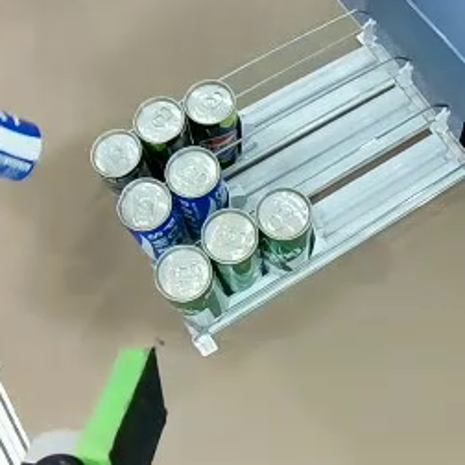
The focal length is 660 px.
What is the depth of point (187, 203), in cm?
60.6
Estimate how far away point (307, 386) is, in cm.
67.0
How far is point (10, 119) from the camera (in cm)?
49.0
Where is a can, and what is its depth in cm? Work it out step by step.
Location: (227, 235)
Endpoints: (210, 261), (258, 237)
Apparent size = sqrt((258 - 210)**2 + (261 - 237)**2) = 54 px
Actual size ~ 4.7 cm
Distance from the camera = focal length * actual size / apparent size = 660 * 4.7 / 54 = 57.4 cm
